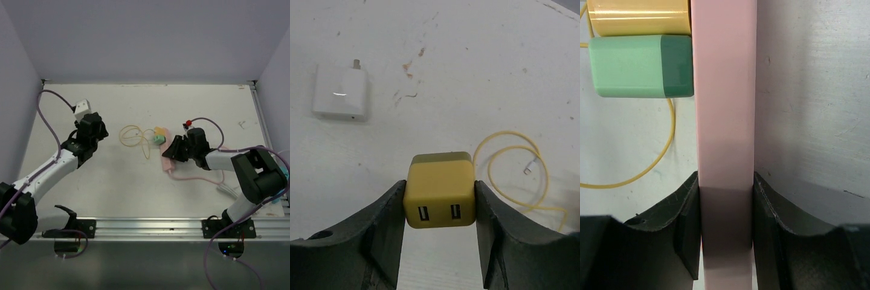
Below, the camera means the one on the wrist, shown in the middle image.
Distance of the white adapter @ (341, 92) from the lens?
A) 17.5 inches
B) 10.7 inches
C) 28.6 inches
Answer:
B
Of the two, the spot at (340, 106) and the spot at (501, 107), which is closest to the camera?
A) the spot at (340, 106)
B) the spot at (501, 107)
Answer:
A
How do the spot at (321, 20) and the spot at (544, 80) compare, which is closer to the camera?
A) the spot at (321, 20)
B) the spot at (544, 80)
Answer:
A
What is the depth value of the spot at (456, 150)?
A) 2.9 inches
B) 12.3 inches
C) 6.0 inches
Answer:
B
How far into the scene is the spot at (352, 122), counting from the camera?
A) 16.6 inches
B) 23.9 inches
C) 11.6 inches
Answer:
C
